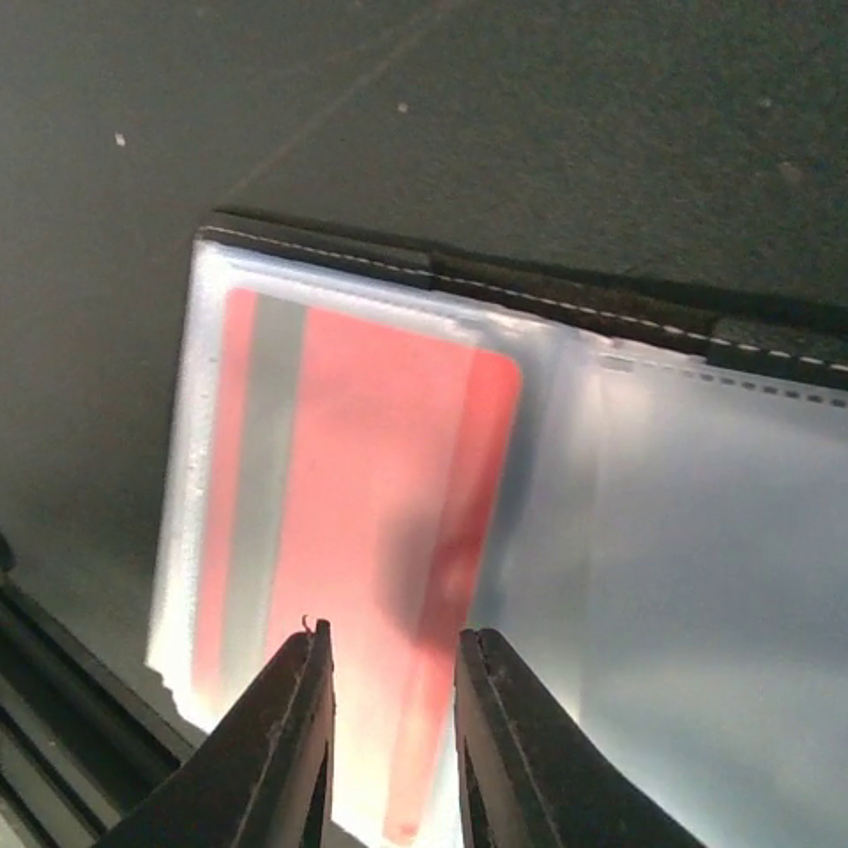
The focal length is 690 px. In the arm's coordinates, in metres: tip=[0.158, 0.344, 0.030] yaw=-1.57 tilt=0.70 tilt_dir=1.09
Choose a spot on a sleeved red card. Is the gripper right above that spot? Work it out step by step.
Sleeved red card: at (366, 513)
Spot straight below the gripper: (437, 639)
Error right in the picture: about -0.012 m
Error up in the picture: about 0.018 m
Picture right, in the arm's axes = (cos(yaw), sin(yaw)) = (cos(-1.57), sin(-1.57)) = (0.001, -1.000)
Picture up, in the arm's axes = (-sin(yaw), cos(yaw)) = (1.000, 0.001)
Move = error right * picture right + error up * picture up = -0.012 * (0.001, -1.000) + 0.018 * (1.000, 0.001) = (0.018, 0.012) m
Goal = tip + move = (0.158, 0.344) + (0.018, 0.012) = (0.176, 0.356) m
Length of the move = sqrt(0.018^2 + 0.012^2) = 0.022 m
Lined up (within 0.02 m)? 0.022 >= 0.02, so no
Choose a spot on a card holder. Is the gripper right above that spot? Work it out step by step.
Card holder: at (771, 585)
Spot straight below the gripper: (437, 639)
Error right in the picture: about 0.043 m
Error up in the picture: about 0.018 m
Picture right, in the arm's axes = (cos(yaw), sin(yaw)) = (cos(-1.57), sin(-1.57)) = (0.001, -1.000)
Picture up, in the arm's axes = (-sin(yaw), cos(yaw)) = (1.000, 0.001)
Move = error right * picture right + error up * picture up = 0.043 * (0.001, -1.000) + 0.018 * (1.000, 0.001) = (0.018, -0.043) m
Goal = tip + move = (0.158, 0.344) + (0.018, -0.043) = (0.176, 0.301) m
Length of the move = sqrt(0.018^2 + (-0.043)^2) = 0.047 m
Lined up (within 0.02 m)? 0.047 >= 0.02, so no
